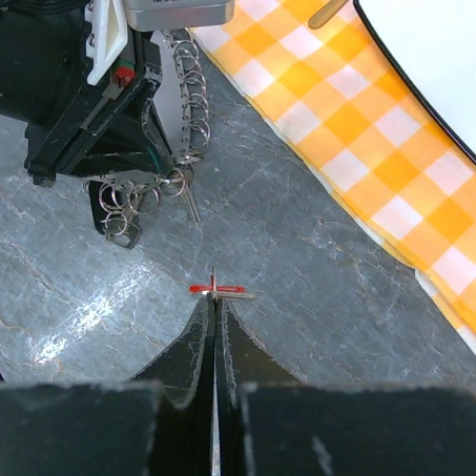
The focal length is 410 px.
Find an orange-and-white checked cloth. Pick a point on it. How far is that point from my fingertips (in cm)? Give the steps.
Where the fingertips would meet: pixel (216, 310), depth ~ 14.9 cm
Orange-and-white checked cloth: pixel (323, 84), depth ~ 30.8 cm
Forward = object depth - fingertip depth = 30.8 - 14.9 = 15.9 cm
Right of the fingertips ~ 7.8 cm
Down from the fingertips ~ -14.8 cm
Distance = sqrt(forward**2 + right**2 + down**2) = sqrt(15.9**2 + 7.8**2 + (-14.8)**2) = 23.1 cm
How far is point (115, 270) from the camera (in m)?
0.304
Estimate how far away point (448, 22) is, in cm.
29.9
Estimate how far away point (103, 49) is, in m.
0.163
